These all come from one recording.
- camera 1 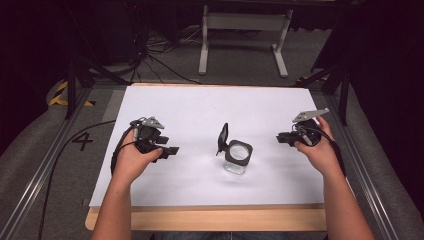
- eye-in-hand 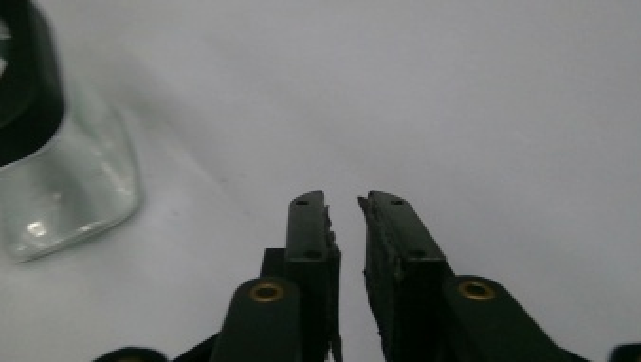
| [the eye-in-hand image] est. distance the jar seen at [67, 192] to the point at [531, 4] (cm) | 28.2 |
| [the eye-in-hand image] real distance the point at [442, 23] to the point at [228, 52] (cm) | 12.7 |
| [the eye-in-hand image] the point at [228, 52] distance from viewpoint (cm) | 23.8 |
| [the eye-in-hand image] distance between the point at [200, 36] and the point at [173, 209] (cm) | 10.9 |
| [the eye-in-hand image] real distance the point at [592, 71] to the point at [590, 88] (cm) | 1.3 |
